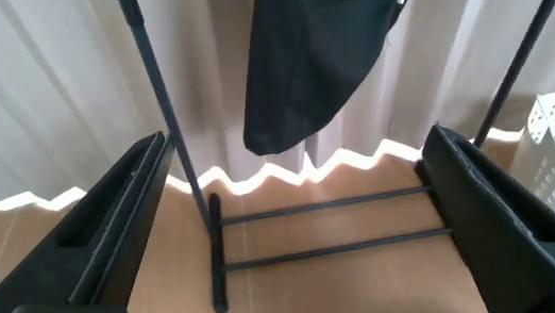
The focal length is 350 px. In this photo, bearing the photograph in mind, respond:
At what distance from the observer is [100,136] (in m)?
1.07

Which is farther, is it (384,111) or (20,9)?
(384,111)

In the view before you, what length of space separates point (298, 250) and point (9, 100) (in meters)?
0.94

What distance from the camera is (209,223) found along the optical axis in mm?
1005

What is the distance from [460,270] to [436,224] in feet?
0.53

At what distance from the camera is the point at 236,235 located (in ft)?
3.80

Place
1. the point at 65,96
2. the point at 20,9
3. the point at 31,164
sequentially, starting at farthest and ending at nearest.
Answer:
the point at 31,164
the point at 65,96
the point at 20,9

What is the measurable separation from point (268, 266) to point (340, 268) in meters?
0.22

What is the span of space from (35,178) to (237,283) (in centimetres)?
80.2

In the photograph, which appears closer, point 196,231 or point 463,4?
point 463,4

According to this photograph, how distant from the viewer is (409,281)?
1022 millimetres

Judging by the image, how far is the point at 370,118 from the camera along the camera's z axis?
1.16 meters

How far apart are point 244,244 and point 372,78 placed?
65.3 centimetres

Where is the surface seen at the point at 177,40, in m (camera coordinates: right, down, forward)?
(-0.254, -0.292, 0.877)

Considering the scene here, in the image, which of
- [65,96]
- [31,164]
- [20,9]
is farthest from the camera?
[31,164]

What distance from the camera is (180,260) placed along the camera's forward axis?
1.11 m

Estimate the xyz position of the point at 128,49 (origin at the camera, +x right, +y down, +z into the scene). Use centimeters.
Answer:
(-38.0, -27.2, 87.8)

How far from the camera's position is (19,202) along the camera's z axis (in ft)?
4.28

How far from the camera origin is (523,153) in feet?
3.36

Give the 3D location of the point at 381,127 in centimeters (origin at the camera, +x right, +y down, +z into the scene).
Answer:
(35.9, -10.3, 122.5)

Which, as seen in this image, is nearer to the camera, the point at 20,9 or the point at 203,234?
the point at 20,9

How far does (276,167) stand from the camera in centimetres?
130.5

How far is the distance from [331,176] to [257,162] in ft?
0.91
